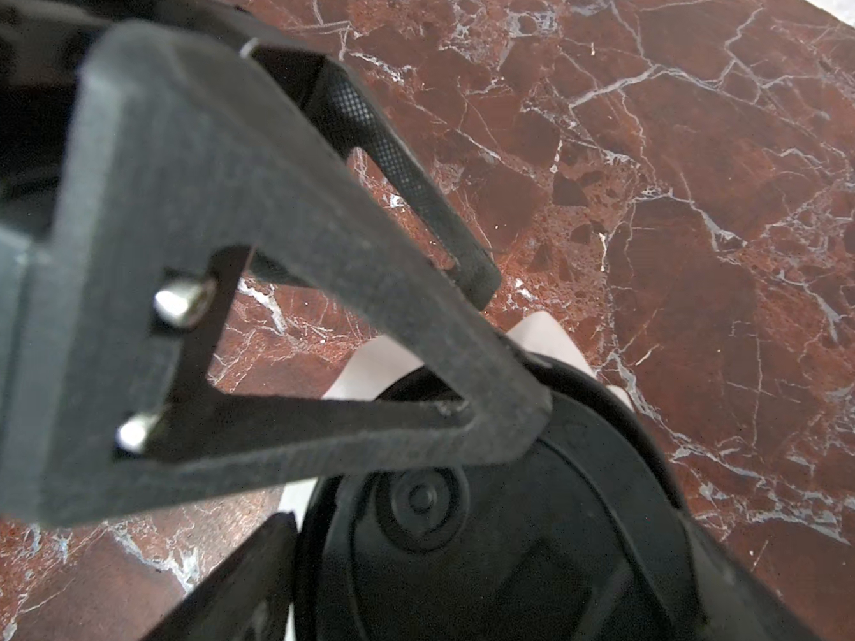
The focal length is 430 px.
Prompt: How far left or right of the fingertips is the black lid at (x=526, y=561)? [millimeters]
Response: right 9

